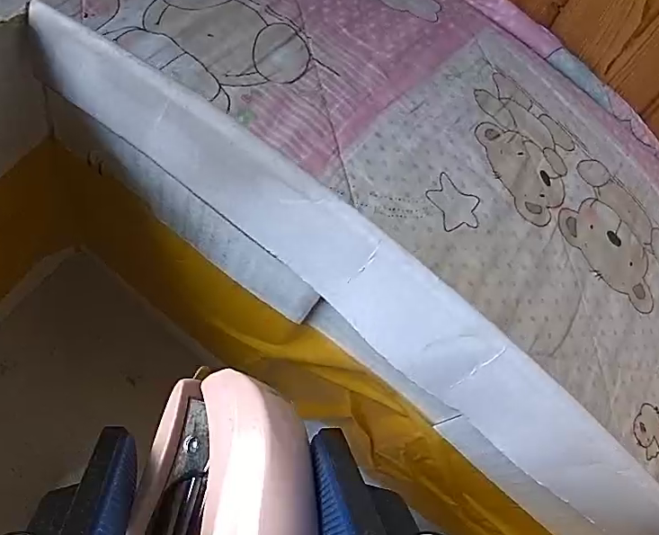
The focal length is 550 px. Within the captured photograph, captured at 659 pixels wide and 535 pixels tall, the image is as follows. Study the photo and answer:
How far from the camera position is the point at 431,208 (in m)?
0.26

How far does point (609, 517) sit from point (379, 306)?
7.3 cm

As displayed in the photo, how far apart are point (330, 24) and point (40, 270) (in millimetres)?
215

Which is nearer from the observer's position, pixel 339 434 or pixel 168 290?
pixel 339 434

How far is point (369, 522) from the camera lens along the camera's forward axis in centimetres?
8.7

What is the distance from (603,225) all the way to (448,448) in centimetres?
22.7

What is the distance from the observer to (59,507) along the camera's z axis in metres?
0.08

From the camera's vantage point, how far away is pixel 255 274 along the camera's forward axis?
125mm

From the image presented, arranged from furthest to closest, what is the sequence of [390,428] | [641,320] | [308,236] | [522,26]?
1. [522,26]
2. [641,320]
3. [390,428]
4. [308,236]

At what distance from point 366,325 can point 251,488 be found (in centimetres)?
3.9

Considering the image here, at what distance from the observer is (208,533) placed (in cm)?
9.4

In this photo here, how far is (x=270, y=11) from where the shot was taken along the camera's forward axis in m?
0.29

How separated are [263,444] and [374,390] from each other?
1.44 inches

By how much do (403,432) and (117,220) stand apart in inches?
3.90

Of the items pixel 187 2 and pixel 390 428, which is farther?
pixel 187 2

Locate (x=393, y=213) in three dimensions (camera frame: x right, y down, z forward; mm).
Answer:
(30, -25, 255)

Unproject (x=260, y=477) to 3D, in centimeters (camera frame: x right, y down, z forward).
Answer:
(-1.2, 4.0, 10.1)

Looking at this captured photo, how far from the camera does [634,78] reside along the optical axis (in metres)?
0.34

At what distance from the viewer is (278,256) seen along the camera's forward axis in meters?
0.11

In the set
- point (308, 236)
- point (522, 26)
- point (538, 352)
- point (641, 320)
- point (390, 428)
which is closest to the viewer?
point (308, 236)

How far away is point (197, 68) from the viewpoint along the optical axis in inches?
10.26

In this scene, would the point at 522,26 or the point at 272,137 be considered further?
the point at 522,26

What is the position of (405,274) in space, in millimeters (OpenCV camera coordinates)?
(13, 1, 96)
